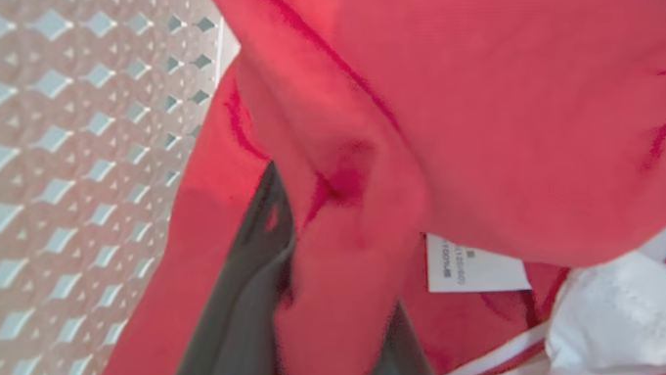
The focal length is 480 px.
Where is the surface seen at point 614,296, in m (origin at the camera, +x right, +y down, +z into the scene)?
(0.084, 0.032, 0.152)

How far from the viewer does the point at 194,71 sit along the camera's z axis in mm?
137

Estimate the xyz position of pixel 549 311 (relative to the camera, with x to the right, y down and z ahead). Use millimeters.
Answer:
(71, 40, 166)

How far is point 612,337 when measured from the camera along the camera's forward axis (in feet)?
0.483

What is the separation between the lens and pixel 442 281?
0.559 feet

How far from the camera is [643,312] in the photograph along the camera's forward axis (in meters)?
0.146

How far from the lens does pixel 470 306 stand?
170 millimetres

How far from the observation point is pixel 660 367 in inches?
5.39

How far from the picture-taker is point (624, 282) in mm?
152

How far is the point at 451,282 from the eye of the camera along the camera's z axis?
17.0 centimetres

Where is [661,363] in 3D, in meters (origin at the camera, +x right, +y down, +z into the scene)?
(0.088, 0.047, 0.137)

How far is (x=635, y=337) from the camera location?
144 mm
